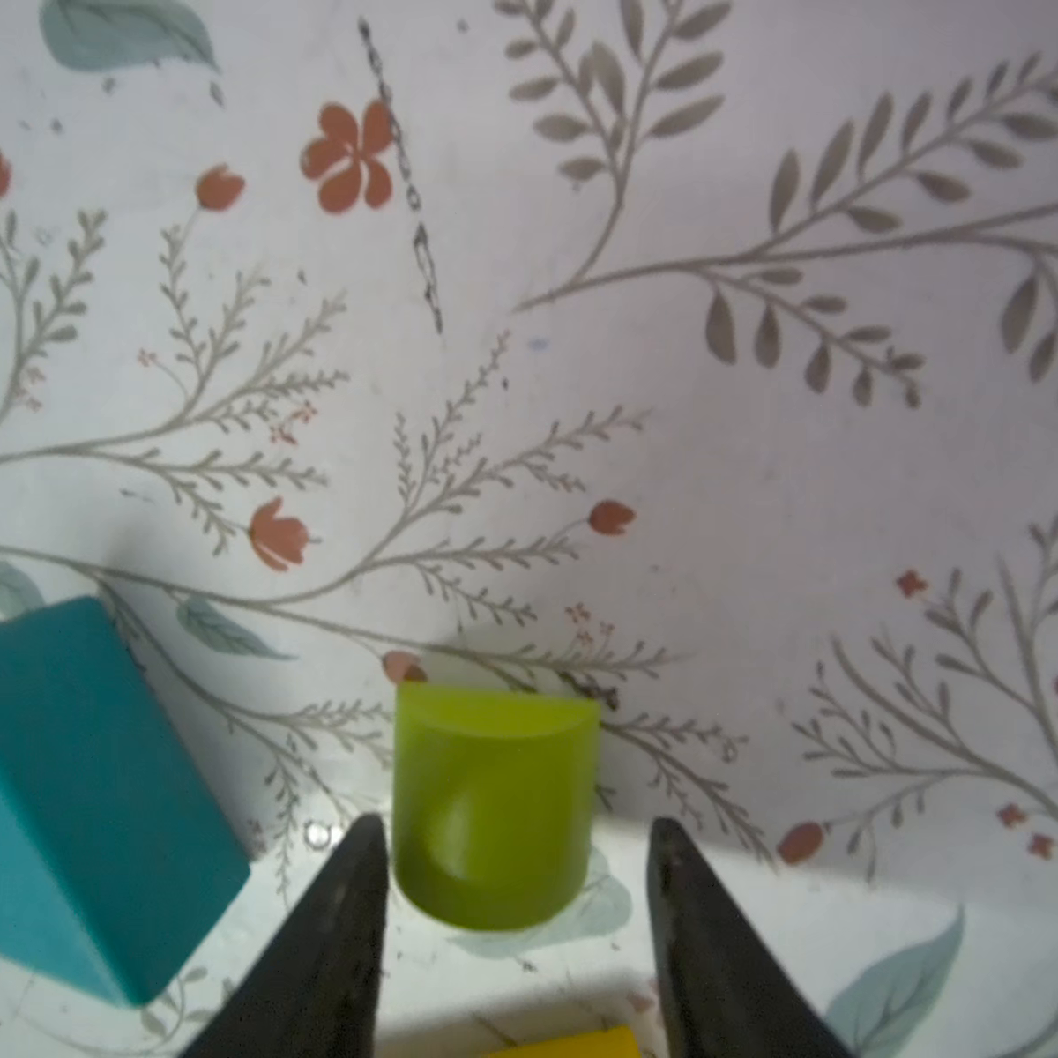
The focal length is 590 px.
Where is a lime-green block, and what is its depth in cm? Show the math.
Pixel: (495, 797)
Opposite edges: (391, 801), (593, 815)
Apparent size = √((593 − 391)² + (815 − 801)²) = 202 px
Actual size ≈ 3.1 cm
Distance = focal length × actual size / apparent size = 590 × 3.1 / 202 = 9.1 cm
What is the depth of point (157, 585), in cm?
11.0
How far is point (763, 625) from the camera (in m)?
0.10
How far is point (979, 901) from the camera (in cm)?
9.9
